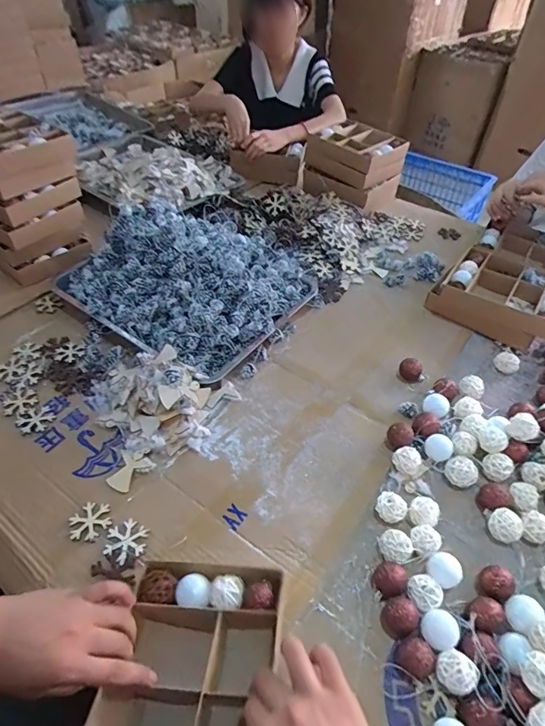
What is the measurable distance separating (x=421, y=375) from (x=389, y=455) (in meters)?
0.167

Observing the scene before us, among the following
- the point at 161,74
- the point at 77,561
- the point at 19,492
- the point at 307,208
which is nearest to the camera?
the point at 77,561

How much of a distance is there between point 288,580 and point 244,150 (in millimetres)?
1069

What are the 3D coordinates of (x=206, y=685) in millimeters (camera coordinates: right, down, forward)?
(-61, 299, 399)

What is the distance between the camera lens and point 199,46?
225.0 cm

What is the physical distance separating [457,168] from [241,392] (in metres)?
1.923

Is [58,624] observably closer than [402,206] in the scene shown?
Yes

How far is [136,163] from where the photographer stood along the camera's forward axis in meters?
1.191

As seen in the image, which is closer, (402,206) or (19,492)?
(19,492)

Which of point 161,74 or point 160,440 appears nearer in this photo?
point 160,440

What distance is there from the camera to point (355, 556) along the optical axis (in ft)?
1.793

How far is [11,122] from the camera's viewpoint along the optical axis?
32.25 inches

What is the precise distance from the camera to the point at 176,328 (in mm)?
741

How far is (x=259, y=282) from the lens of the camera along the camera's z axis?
0.786 meters

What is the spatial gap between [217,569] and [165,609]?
0.215 ft

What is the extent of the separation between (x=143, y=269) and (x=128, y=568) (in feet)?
1.653

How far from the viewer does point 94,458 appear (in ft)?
2.058

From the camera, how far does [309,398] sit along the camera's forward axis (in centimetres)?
71.0

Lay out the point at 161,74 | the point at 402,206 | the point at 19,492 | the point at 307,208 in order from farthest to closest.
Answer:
the point at 161,74, the point at 402,206, the point at 307,208, the point at 19,492

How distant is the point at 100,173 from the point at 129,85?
1.277 metres

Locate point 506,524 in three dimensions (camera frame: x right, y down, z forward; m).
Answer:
(0.300, 0.207, 0.551)

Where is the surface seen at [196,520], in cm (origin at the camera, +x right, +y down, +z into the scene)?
(-9.9, 20.7, 56.4)

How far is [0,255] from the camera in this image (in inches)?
34.66
